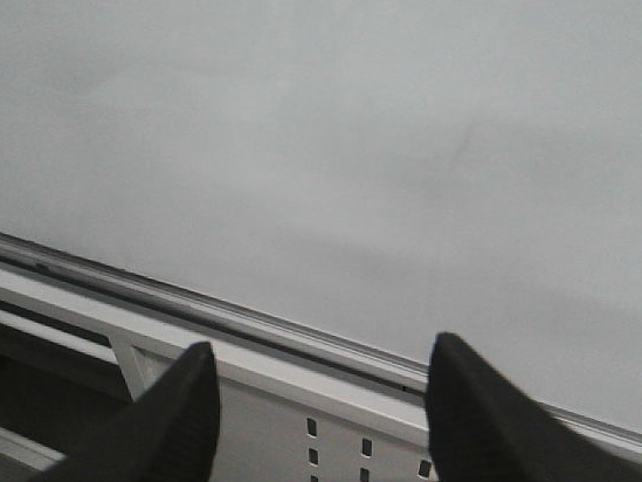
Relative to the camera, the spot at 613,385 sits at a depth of 26 cm.
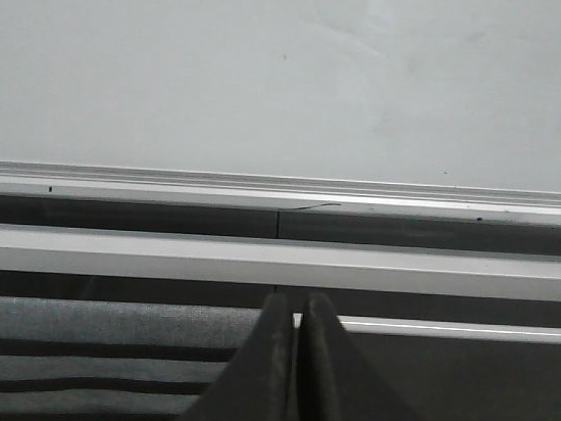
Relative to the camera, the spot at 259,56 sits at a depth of 22 cm.
